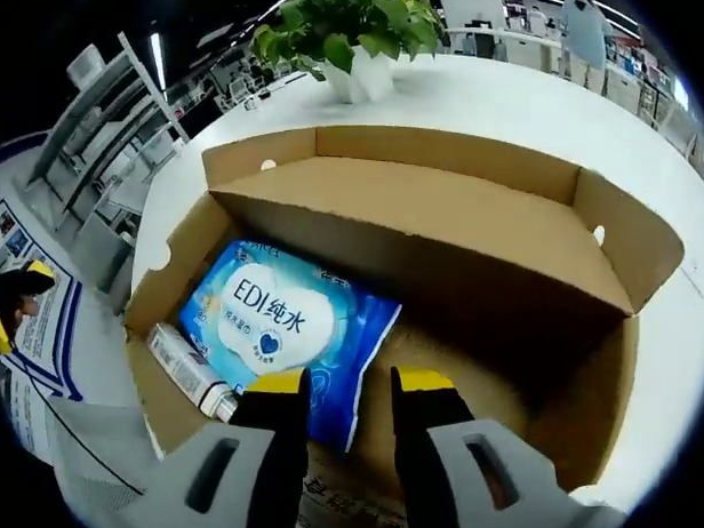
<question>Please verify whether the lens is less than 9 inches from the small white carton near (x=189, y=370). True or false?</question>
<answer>True</answer>
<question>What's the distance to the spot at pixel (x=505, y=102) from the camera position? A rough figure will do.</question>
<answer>11 inches</answer>
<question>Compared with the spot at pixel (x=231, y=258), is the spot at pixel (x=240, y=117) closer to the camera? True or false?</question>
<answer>False</answer>
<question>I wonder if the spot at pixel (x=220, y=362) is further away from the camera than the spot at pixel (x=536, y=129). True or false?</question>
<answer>False</answer>
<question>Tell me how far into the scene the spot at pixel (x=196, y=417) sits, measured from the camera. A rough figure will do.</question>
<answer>4 inches</answer>
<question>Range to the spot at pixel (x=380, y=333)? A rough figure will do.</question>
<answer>5 inches</answer>
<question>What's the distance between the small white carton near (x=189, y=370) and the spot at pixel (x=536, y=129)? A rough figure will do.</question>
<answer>19 inches</answer>
